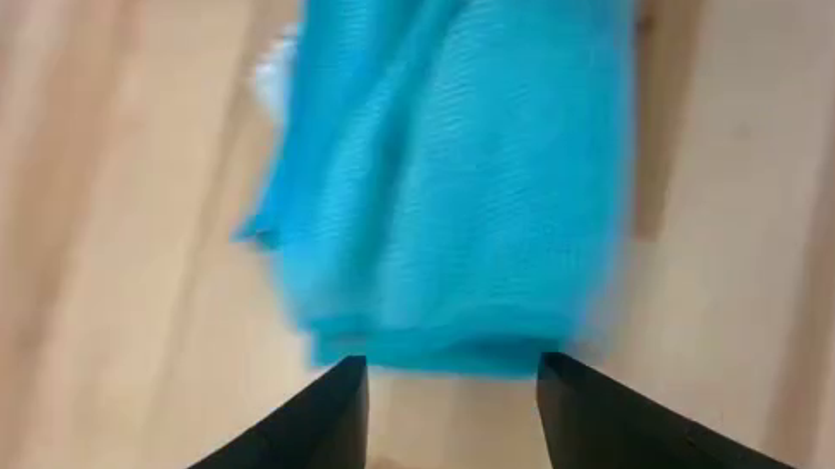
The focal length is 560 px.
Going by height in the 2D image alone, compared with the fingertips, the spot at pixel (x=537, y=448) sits lower.
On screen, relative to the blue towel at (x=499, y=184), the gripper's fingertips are lower.
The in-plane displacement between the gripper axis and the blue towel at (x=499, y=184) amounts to 1.2 cm to the right and 3.4 cm up.
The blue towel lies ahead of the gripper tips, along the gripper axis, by 2.7 cm.
